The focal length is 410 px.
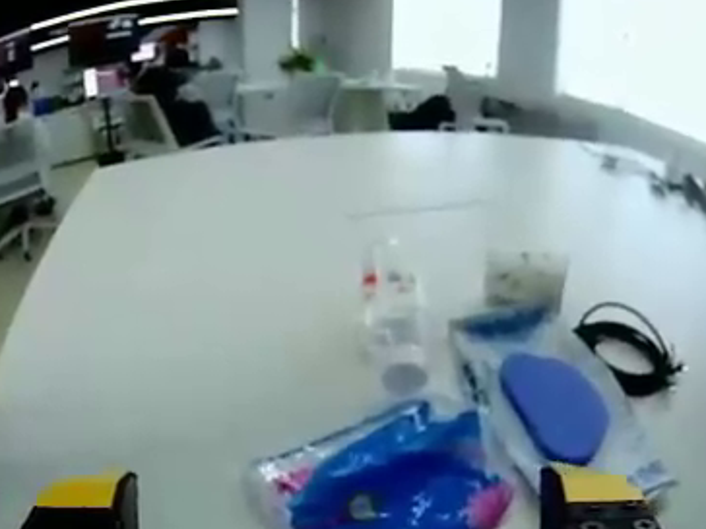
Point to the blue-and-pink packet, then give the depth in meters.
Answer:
(392, 500), 0.200 meters

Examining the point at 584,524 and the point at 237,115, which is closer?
the point at 584,524

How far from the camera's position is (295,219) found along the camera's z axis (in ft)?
1.910

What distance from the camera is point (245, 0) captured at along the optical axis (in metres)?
4.492

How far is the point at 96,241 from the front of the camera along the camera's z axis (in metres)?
0.518

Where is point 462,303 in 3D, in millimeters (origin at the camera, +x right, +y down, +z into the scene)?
(112, 38, 408)

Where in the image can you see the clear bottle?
(394, 311)

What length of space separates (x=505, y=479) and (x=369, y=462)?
0.093 metres

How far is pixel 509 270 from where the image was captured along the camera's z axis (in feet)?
1.254

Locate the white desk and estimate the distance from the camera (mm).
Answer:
(245,268), 455 mm

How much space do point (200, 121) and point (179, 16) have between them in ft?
14.213

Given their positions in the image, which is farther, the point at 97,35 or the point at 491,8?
the point at 491,8

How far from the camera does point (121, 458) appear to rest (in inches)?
8.73

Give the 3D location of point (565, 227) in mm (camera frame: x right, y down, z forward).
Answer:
(355, -67, 624)

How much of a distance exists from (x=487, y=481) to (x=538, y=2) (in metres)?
3.290

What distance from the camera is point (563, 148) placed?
1303mm

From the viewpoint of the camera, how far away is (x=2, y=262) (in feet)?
6.401

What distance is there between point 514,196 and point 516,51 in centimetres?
269.2

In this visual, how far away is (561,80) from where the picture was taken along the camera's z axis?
2445 millimetres

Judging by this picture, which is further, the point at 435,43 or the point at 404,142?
the point at 435,43
